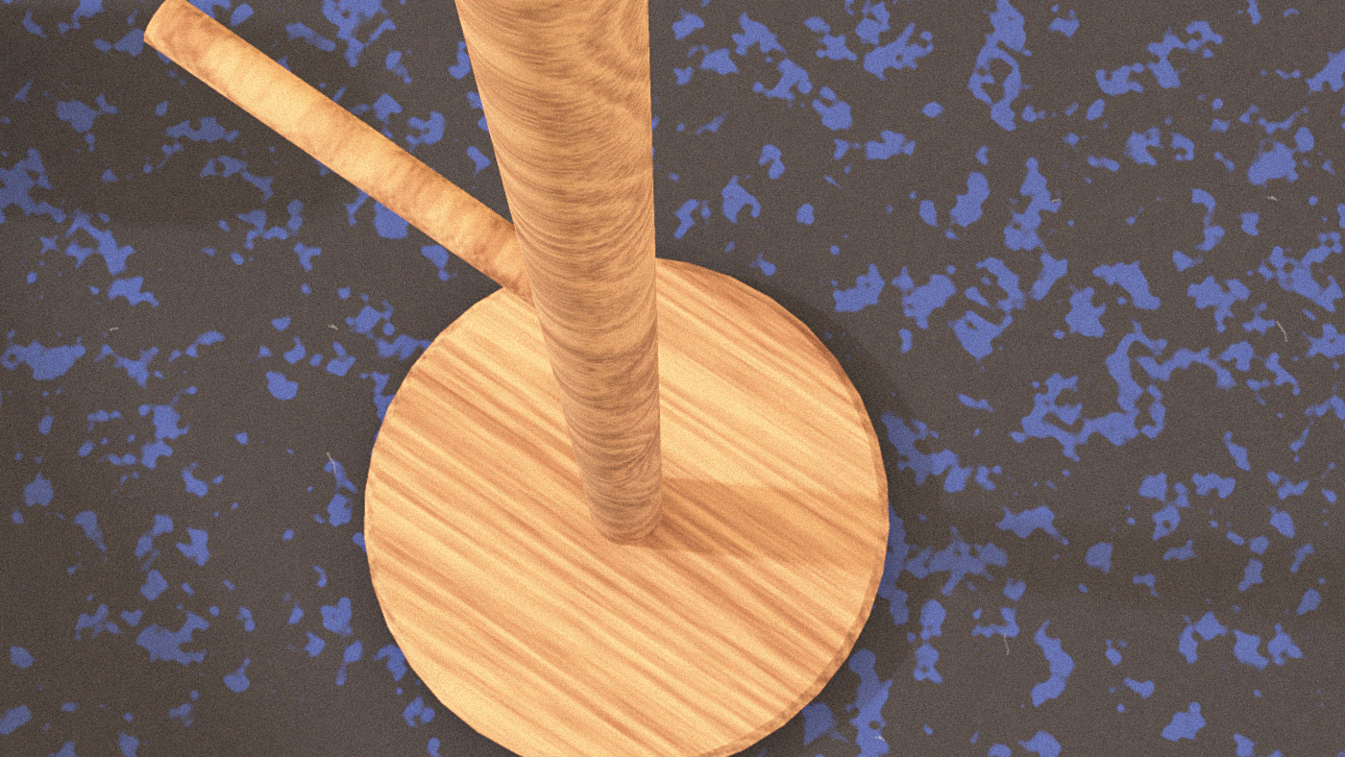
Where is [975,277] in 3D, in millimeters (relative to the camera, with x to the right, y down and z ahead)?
(88, -29, 656)

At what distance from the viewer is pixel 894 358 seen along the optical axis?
2.137 ft

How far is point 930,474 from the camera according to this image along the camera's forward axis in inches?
25.39

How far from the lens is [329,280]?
0.656m

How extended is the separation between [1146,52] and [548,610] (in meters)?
0.241

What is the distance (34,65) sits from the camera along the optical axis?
668 mm

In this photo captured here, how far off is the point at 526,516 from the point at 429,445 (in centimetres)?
3.4

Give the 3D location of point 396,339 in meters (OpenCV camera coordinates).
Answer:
(-0.080, -0.011, 0.653)

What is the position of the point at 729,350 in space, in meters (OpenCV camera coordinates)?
(0.016, -0.008, 0.638)

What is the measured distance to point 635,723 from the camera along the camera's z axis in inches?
24.31

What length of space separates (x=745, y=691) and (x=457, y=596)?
8.3 centimetres

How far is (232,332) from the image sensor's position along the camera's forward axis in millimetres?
653

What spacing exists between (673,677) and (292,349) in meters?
0.146

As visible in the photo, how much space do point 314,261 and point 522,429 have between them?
0.268 feet

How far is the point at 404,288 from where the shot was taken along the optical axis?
655 mm

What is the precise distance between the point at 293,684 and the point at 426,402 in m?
0.087

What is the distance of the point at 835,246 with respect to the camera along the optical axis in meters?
0.658

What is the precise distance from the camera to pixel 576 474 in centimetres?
63.1
